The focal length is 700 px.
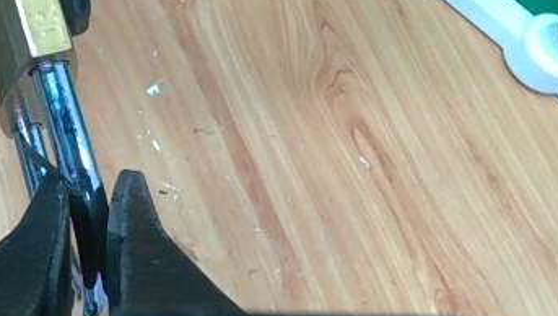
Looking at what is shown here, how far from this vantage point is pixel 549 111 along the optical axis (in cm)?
59.6

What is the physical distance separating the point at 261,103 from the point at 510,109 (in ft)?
0.66

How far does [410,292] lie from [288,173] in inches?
4.42

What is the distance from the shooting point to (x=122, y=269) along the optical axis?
90mm

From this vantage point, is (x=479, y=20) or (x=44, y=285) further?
(x=479, y=20)

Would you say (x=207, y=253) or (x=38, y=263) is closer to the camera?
(x=38, y=263)

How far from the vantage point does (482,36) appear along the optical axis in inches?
23.57

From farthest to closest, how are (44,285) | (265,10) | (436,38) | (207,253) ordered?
1. (436,38)
2. (265,10)
3. (207,253)
4. (44,285)

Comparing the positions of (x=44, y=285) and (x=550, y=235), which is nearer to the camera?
(x=44, y=285)

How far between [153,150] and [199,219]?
5.6cm

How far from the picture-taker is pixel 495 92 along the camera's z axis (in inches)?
23.06

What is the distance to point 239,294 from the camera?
1.532ft

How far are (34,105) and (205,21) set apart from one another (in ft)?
1.30

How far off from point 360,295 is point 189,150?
14.8 centimetres

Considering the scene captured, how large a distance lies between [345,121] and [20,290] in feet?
1.51

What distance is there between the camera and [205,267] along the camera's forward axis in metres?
0.47

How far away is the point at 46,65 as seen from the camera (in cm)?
12.7

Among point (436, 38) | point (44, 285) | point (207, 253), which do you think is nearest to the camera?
point (44, 285)

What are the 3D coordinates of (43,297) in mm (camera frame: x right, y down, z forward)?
(-27, 16, 79)

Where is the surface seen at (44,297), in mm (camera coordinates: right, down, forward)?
(-27, 16, 79)

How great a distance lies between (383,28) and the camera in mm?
570

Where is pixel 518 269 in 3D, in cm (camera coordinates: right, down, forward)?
(16.2, 7.6, 54.2)

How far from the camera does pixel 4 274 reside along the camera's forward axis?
0.08m
